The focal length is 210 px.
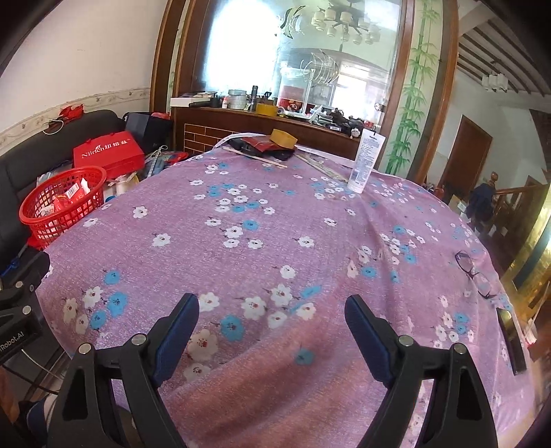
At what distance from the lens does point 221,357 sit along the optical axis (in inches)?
5.59

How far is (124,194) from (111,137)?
0.88 metres

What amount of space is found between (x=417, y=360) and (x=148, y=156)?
4.426 feet

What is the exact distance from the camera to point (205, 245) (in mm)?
248

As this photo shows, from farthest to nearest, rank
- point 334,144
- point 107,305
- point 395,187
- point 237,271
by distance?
point 334,144 → point 395,187 → point 237,271 → point 107,305

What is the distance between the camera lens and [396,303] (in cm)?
19.6

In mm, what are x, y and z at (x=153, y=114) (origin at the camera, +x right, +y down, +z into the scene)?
(-750, -788, 1018)

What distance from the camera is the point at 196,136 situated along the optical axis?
110.1cm

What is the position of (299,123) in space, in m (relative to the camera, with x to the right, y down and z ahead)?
(0.123, -0.521, 0.855)

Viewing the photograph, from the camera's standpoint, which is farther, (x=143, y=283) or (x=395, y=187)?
(x=395, y=187)

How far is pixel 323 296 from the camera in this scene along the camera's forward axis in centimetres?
19.0

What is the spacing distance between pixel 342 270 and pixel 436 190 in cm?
439.5

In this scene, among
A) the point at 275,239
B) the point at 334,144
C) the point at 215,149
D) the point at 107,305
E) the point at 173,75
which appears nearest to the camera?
the point at 107,305

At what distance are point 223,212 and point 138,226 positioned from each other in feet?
0.42

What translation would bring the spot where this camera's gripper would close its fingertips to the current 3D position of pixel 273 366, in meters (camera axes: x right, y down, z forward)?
(0.000, 0.061, 0.011)

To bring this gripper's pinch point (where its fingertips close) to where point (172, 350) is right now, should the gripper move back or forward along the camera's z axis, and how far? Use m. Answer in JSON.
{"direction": "back", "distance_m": 0.058}

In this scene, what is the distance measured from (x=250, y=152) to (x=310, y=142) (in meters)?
0.48

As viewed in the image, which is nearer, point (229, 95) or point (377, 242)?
point (377, 242)

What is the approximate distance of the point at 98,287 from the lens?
0.16 m

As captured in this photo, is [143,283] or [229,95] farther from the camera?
[229,95]

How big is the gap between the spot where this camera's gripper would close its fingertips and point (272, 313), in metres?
0.07

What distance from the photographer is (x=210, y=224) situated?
11.12 inches

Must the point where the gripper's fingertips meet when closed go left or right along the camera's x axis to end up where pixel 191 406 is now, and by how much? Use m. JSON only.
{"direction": "left", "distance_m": 0.053}

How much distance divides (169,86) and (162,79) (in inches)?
3.44

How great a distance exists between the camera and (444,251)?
1.159 ft

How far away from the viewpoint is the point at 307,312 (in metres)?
0.17

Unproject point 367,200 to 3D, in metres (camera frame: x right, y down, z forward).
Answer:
(0.229, -0.092, 0.467)
